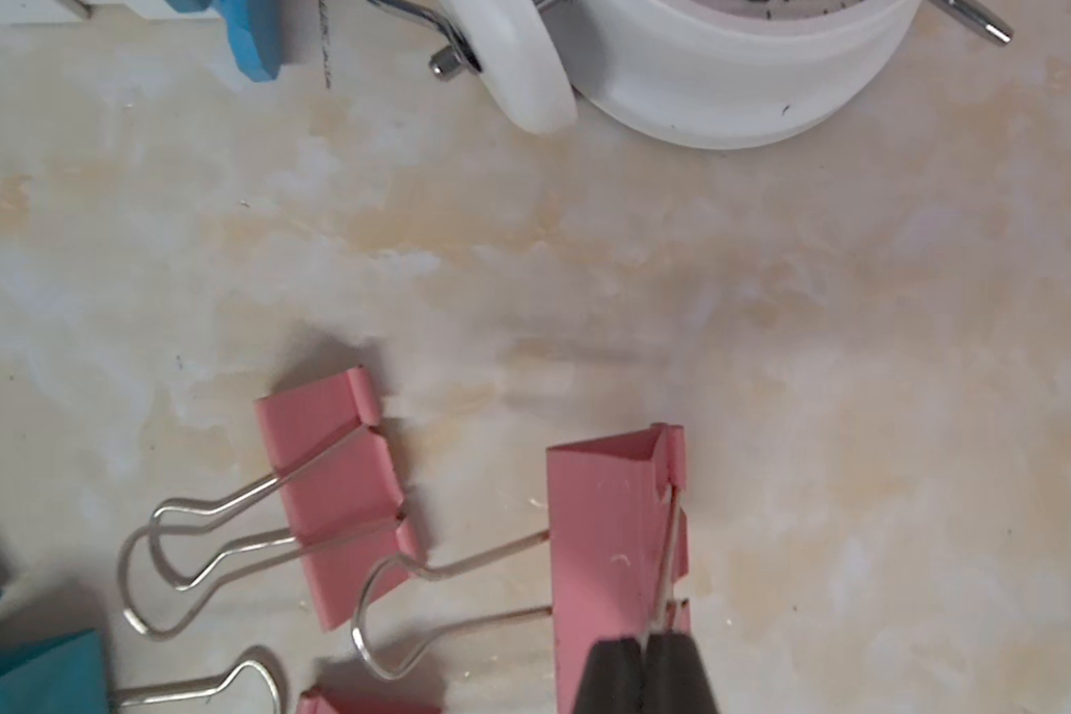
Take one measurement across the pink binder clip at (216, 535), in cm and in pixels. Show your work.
Real size ≈ 6.8 cm
Endpoints: (119, 564), (397, 482)
Size in the image = √((397 − 119)² + (564 − 482)²) = 290 px
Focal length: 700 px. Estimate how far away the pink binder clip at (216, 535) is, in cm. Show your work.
Depth = focal length × real size ÷ size in the image = 700 × 6.8 ÷ 290 = 16.4 cm
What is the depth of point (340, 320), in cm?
17.7
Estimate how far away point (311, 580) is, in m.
0.155
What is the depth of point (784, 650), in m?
0.193
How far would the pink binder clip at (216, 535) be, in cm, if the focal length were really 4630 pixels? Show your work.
Depth = focal length × real size ÷ size in the image = 4630 × 6.8 ÷ 290 = 108.6 cm
